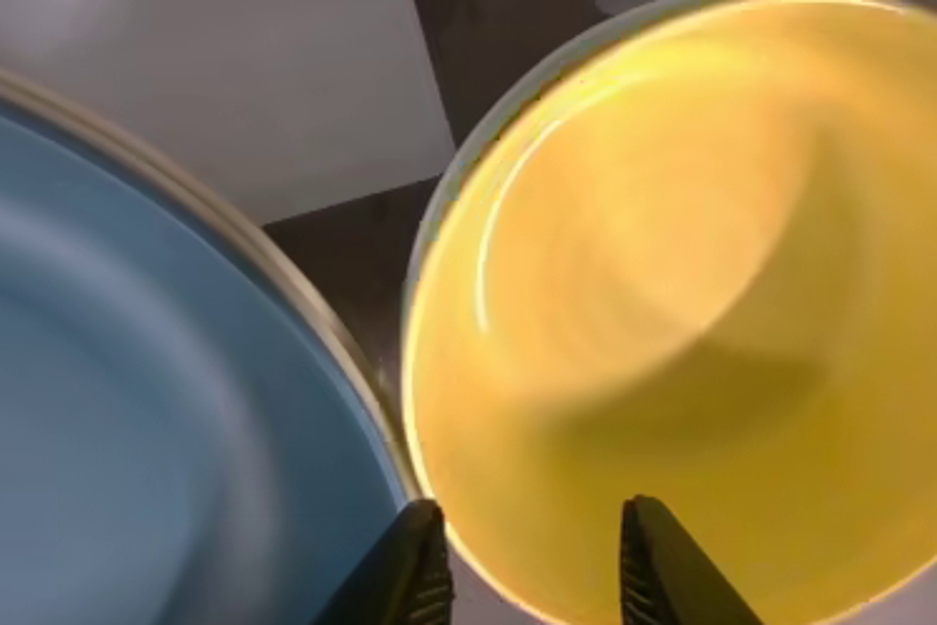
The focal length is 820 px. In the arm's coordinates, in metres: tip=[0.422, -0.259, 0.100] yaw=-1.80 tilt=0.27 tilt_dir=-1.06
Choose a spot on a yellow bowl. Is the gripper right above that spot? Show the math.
Yellow bowl: pixel (754, 287)
Where the gripper would land: (466, 327)
Offset right in the picture ≈ 0.065 m
Offset up in the picture ≈ 0.002 m
Picture right, in the arm's axes = (cos(yaw), sin(yaw)) = (cos(-1.80), sin(-1.80)) = (-0.227, -0.974)
Picture up, in the arm's axes = (-sin(yaw), cos(yaw)) = (0.974, -0.227)
Move = offset right × picture right + offset up × picture up = 0.065 × (-0.227, -0.974) + 0.002 × (0.974, -0.227) = (-0.013, -0.064) m
Target = tip + move = (0.422, -0.259) + (-0.013, -0.064) = (0.409, -0.323) m
Distance to move = √((-0.013)² + (-0.064)²) = 0.065 m
Lined up (within 0.02 m)? 0.065 ≥ 0.02, so no
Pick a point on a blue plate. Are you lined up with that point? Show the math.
Blue plate: pixel (74, 485)
Where the gripper would land: (466, 327)
Offset right in the picture ≈ -0.080 m
Offset up in the picture ≈ -0.034 m
Picture right, in the arm's axes = (cos(yaw), sin(yaw)) = (cos(-1.80), sin(-1.80)) = (-0.227, -0.974)
Picture up, in the arm's axes = (-sin(yaw), cos(yaw)) = (0.974, -0.227)
Move = offset right × picture right + offset up × picture up = -0.080 × (-0.227, -0.974) + (-0.034) × (0.974, -0.227) = (-0.015, 0.086) m
Target = tip + move = (0.422, -0.259) + (-0.015, 0.086) = (0.407, -0.173) m
Distance to move = √((-0.015)² + 0.086²) = 0.087 m
Lined up (within 0.02 m)? 0.087 ≥ 0.02, so no
